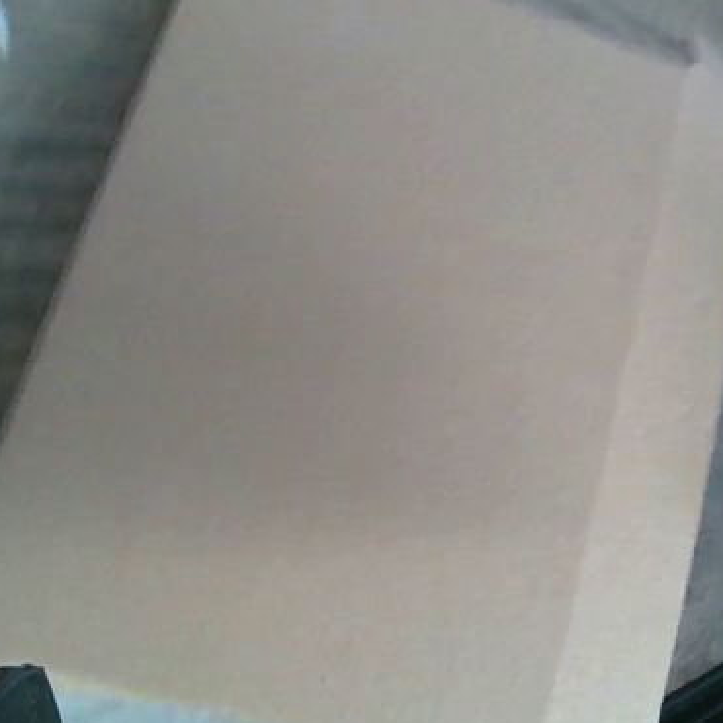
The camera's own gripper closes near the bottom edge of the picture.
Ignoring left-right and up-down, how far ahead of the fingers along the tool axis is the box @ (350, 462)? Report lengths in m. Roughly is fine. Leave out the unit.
0.09
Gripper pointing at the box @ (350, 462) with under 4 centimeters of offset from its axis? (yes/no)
Yes
